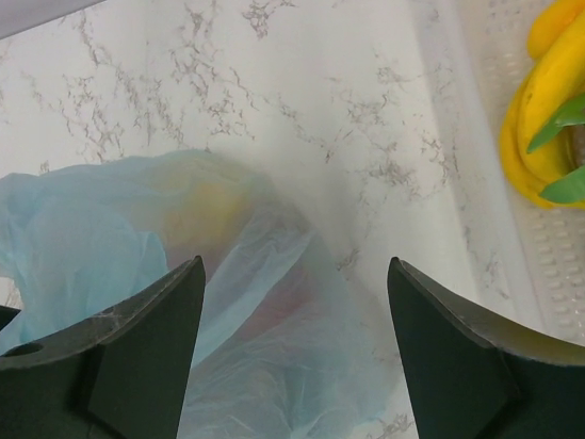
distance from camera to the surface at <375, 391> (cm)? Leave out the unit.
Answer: 34.8
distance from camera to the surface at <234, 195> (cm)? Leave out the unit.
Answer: 38.3
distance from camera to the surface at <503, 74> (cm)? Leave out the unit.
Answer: 37.3
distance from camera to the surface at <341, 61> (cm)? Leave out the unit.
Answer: 42.9
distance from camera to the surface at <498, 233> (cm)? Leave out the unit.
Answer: 34.6
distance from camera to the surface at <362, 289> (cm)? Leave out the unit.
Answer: 37.1
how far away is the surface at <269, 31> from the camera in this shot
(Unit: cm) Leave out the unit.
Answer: 46.6
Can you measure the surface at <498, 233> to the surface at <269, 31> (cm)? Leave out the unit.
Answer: 32.3
